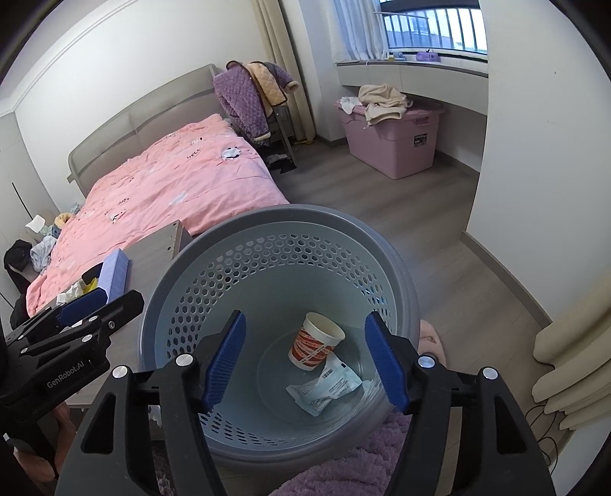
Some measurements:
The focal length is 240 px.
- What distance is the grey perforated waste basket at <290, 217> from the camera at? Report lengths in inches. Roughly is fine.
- Depth: 10 inches.
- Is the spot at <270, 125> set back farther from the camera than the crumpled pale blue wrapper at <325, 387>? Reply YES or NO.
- YES.
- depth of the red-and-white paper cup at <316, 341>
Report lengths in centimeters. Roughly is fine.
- Somewhere near 35 centimeters.
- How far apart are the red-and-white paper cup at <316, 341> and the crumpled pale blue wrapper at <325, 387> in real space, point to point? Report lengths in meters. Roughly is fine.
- ~0.08 meters
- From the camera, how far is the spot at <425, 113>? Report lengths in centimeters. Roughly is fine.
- I'd estimate 106 centimeters.
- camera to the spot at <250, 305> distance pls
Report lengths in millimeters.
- I'd say 338 millimeters.
